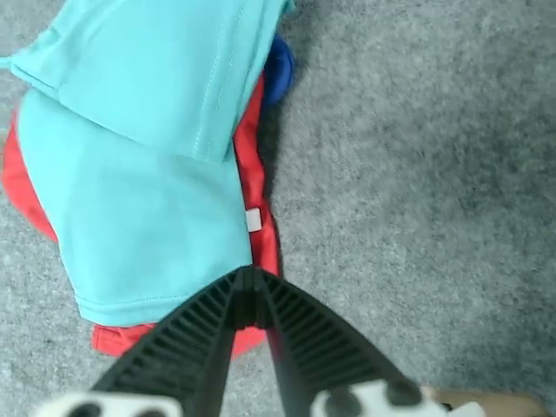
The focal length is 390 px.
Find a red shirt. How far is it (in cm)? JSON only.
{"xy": [251, 187], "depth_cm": 24.0}
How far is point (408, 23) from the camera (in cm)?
23.6
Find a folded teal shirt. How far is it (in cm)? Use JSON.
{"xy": [148, 192], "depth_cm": 22.3}
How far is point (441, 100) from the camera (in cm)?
22.9
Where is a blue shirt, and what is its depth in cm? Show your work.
Pixel: (281, 65)
Edge pixels: (275, 103), (281, 38)
Span in pixels = sqrt((281 - 275)^2 + (103 - 38)^2) = 65 px
Actual span: about 3.8 cm
Distance = focal length * actual span / span in pixels = 390 * 3.8 / 65 = 22.8 cm
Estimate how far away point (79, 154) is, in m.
0.225
